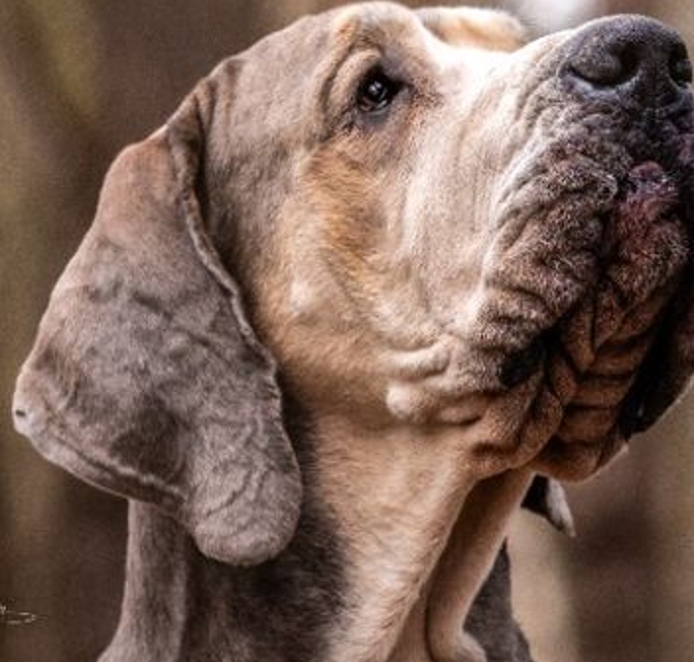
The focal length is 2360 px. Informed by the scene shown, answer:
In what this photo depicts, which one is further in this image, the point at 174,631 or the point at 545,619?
the point at 545,619

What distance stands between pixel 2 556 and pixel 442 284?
15.5 feet

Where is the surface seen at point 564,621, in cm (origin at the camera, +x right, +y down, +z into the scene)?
(114, 152, 1226)

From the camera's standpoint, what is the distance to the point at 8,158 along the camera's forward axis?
28.2 feet

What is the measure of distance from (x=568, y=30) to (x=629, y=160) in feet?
1.04

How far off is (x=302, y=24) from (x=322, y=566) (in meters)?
0.99

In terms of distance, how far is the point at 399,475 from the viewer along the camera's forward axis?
390 centimetres

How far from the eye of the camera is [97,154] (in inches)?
354

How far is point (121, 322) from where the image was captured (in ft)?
12.7

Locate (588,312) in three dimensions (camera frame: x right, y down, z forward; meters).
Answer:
(0.38, -0.03, 3.69)

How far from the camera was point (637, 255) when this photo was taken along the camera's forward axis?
3.65 m

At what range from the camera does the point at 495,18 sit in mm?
4412

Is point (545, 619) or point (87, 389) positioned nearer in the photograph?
point (87, 389)

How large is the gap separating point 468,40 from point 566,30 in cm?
46

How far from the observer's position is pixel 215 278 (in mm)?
3941

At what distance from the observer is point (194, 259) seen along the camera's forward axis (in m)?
3.95

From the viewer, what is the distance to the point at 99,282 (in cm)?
391

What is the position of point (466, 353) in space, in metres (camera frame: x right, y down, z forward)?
(0.19, 0.04, 3.73)

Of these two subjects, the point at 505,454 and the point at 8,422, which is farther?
the point at 8,422

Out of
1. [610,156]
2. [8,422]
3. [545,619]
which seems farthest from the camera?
[545,619]

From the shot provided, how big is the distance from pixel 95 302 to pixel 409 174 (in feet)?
1.85

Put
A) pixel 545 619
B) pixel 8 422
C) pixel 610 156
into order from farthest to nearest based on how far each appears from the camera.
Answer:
pixel 545 619
pixel 8 422
pixel 610 156

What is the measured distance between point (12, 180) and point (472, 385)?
5088mm
